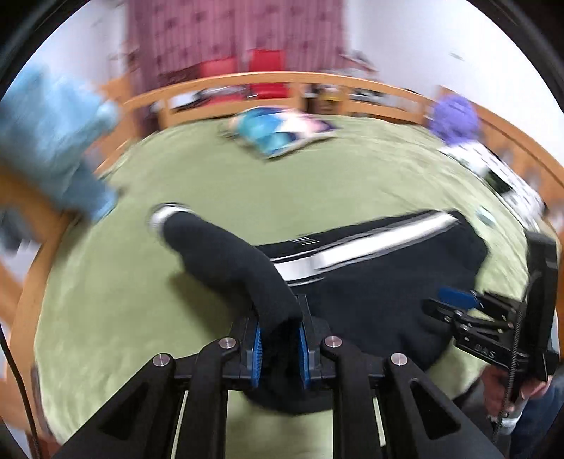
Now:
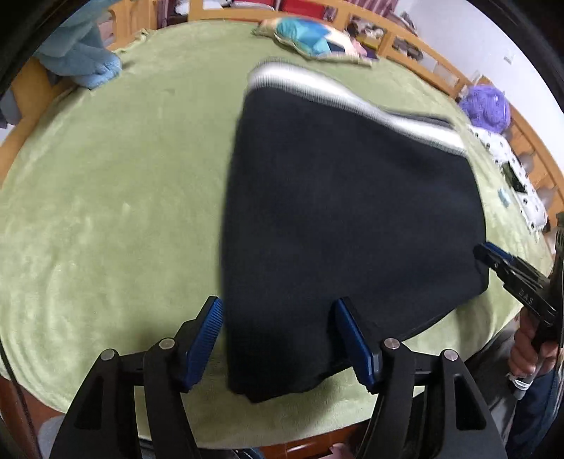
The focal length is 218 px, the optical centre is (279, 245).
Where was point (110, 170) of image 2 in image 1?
[131, 320]
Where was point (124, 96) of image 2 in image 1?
[124, 241]
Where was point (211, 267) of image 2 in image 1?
hidden
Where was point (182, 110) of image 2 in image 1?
[169, 261]
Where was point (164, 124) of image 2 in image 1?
[159, 278]
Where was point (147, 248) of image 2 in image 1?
hidden
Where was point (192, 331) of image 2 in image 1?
on the gripper
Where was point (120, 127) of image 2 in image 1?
[128, 278]
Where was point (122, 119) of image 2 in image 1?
[128, 270]
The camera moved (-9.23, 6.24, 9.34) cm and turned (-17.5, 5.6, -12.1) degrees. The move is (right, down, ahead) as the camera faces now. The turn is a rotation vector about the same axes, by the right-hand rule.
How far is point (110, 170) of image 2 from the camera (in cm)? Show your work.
In image 1: (131, 320)
Lens distortion: too large to triangulate
Depth: about 17.2 cm
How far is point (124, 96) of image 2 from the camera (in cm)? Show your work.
In image 1: (124, 241)
Lens distortion: too large to triangulate
Depth: about 23.7 cm
